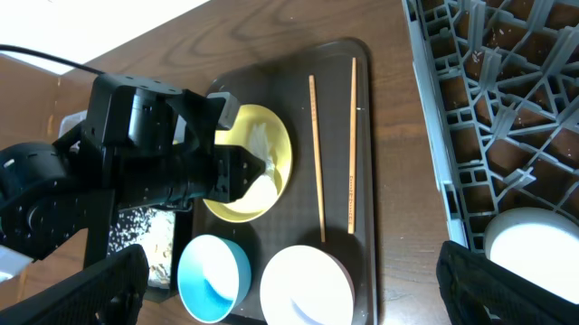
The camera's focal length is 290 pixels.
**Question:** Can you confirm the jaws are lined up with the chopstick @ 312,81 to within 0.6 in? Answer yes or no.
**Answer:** no

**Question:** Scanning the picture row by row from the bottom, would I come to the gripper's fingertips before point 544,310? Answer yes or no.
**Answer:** No.

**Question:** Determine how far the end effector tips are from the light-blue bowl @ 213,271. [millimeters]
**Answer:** From the fingertips, the distance to the light-blue bowl @ 213,271 comes to 401 mm.

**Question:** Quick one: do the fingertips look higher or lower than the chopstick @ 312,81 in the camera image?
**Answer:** The fingertips are lower in the camera image.

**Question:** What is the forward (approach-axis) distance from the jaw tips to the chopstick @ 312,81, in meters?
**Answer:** The approach-axis offset between the TCP and the chopstick @ 312,81 is 0.371 m.

